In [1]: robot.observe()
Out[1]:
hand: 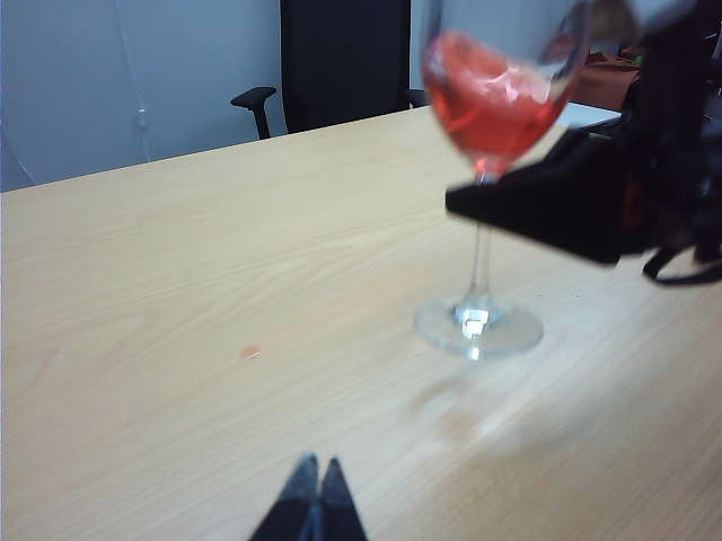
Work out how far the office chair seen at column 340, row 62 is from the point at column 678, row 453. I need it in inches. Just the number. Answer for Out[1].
68.3
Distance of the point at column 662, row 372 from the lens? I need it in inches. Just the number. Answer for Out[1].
13.0
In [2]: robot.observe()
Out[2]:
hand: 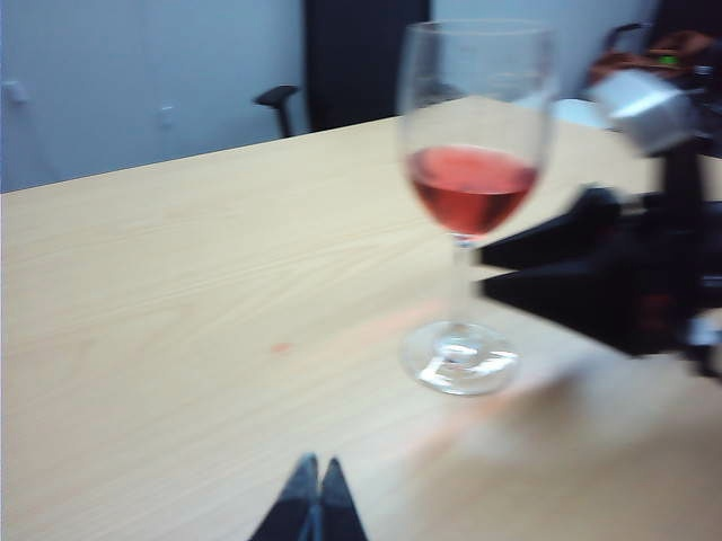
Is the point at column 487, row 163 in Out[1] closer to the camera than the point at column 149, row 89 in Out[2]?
Yes.
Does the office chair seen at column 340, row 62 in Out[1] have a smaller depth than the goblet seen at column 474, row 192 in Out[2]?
No.
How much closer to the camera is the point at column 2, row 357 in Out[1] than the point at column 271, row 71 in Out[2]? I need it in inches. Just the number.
61.3
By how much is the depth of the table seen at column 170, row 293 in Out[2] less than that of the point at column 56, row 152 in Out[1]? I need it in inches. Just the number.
48.2
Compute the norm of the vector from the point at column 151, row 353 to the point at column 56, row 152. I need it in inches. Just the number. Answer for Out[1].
63.2
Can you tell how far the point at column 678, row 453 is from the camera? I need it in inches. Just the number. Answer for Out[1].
10.9
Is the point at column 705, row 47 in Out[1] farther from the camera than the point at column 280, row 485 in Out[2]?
No.
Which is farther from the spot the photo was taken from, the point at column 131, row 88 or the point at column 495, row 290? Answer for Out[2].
point at column 131, row 88
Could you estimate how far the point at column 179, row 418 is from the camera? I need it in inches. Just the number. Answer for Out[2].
11.9
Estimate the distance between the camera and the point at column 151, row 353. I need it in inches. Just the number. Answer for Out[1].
14.0
